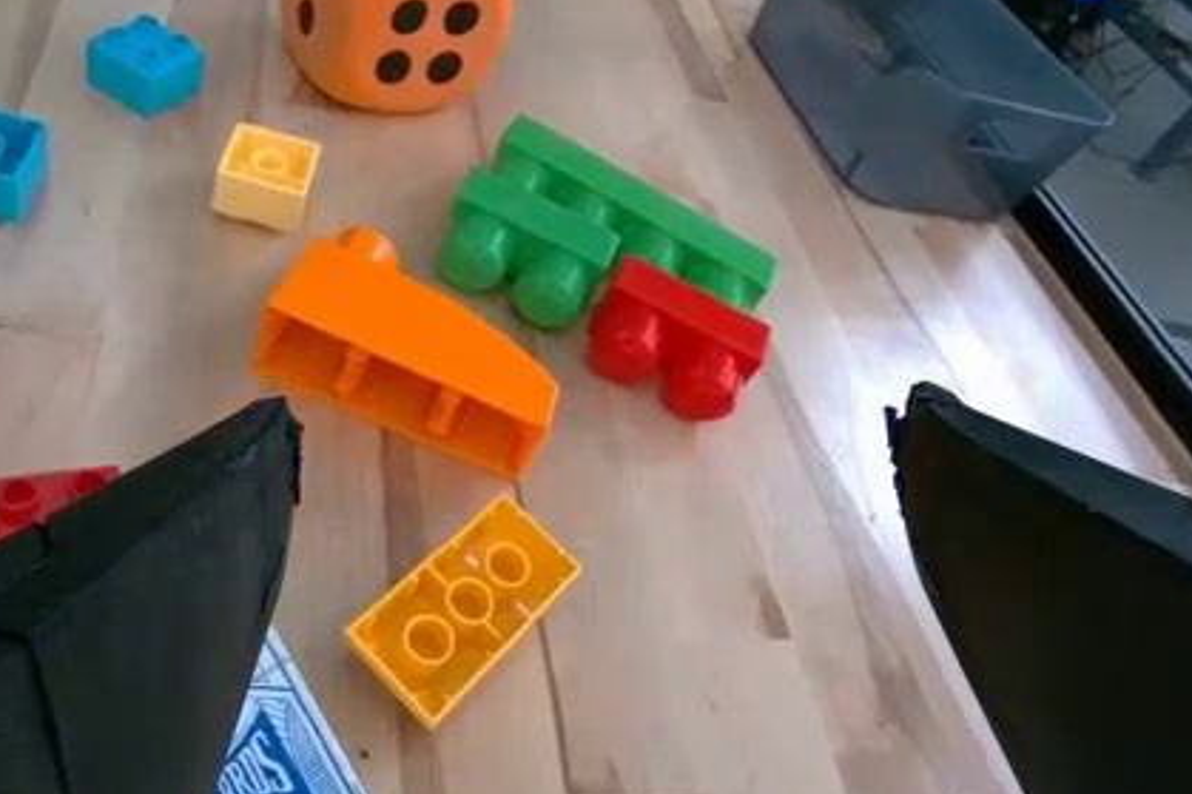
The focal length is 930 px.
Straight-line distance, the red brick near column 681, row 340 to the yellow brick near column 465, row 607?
approx. 13.8 cm
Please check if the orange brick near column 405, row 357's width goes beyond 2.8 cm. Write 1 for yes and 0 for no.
1
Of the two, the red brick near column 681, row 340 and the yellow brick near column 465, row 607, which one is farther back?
the red brick
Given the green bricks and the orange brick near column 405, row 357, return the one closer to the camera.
the orange brick
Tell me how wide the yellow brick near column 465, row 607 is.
approx. 3.3 cm
